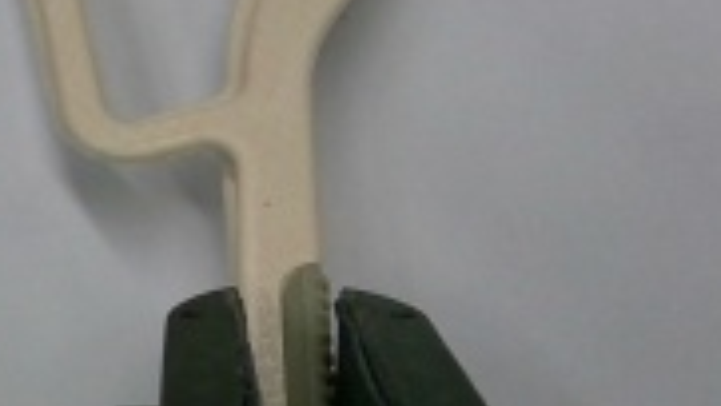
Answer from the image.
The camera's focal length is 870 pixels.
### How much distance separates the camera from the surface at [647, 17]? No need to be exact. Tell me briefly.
About 0.16 m from the camera.

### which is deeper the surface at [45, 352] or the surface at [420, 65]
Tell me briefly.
The surface at [420, 65], by depth.

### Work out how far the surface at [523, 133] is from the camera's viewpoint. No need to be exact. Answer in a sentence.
I'd estimate 0.15 m.

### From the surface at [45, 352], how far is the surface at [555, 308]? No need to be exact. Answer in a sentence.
I'd say 0.07 m.

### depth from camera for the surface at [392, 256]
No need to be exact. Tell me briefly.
Close to 0.13 m.

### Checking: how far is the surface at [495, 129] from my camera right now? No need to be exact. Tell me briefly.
About 0.15 m from the camera.

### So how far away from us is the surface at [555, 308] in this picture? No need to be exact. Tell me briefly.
Close to 0.13 m.

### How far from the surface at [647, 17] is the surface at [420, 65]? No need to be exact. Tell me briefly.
Approximately 0.04 m.

